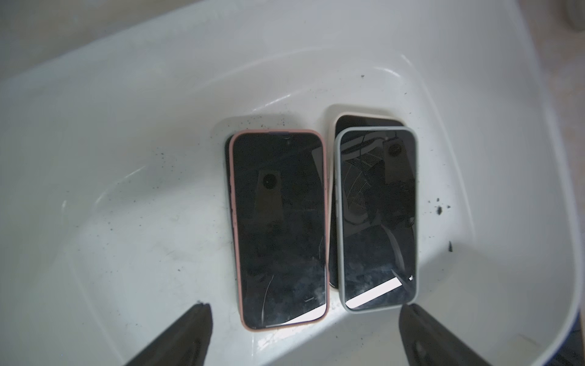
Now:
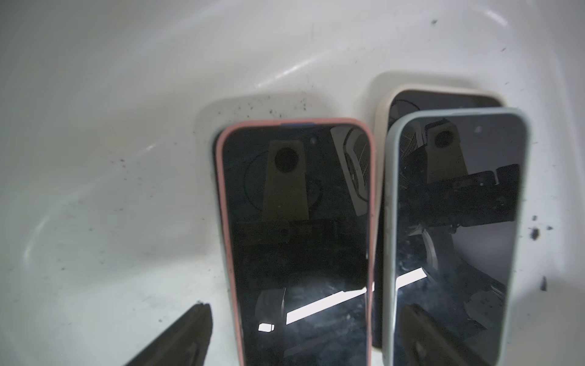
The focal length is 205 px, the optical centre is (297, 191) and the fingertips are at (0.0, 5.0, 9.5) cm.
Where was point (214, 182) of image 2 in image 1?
[225, 168]
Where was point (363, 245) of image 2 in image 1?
[321, 211]
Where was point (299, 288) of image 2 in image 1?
[280, 240]
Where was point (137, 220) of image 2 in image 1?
[168, 196]
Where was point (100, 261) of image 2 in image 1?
[139, 224]
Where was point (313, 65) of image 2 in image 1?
[289, 98]
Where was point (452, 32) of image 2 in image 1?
[373, 82]
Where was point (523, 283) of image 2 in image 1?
[435, 246]
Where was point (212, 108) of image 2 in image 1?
[223, 123]
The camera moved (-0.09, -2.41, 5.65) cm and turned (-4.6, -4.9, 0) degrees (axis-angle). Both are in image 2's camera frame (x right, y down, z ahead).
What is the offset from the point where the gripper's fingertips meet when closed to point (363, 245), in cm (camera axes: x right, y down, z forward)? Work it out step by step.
Match in image 1: (321, 211)
Lens distortion: small
With the camera's turn undone = (321, 211) rotated by (4.6, 4.9, 0) degrees = (339, 195)
Disparity in y = 195 − 245 = -50 px
Pixels from centre = 195 − 191 = 4 px
Depth = (focal length × move down − pixels from centre × move ahead) ÷ disparity = (205 × (-2.41) − 4 × 5.65) ÷ (-50) = (-494.05 − 22.6) ÷ (-50) = -516.65 ÷ (-50) = 10.3 cm
Right of the camera = (x − centre x) × depth ÷ focal length = (363 − 297) × 10.3 ÷ 205 = 3.3 cm
Down from the camera = (y − centre y) × depth ÷ focal length = (245 − 191) × 10.3 ÷ 205 = 2.7 cm
From the fingertips = (right, down, depth) − fingertips = (3.3, 2.7, 10.3) − (0.0, 5.0, 9.5) = (3.3, -2.3, 0.8) cm
Would the fingertips close on that exact spot? no
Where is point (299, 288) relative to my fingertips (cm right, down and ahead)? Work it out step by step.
Match in image 1: (280, 240)
Lens distortion: small
With the camera's turn undone = (280, 240) rotated by (4.6, 4.9, 0) degrees = (298, 223)
Disparity in y = 223 − 288 = -65 px
Pixels from centre = 223 − 191 = 32 px
Depth = (focal length × move down − pixels from centre × move ahead) ÷ disparity = (205 × (-2.41) − 32 × 5.65) ÷ (-65) = (-494.05 − 180.8) ÷ (-65) = -674.85 ÷ (-65) = 10.4 cm
Right of the camera ≈ 0.1 cm
Down from the camera ≈ 4.6 cm
From the fingertips = (right, down, depth) − fingertips = (0.1, 4.6, 10.4) − (0.0, 5.0, 9.5) = (0.1, -0.4, 0.9) cm
Would the fingertips close on that exact spot? maybe
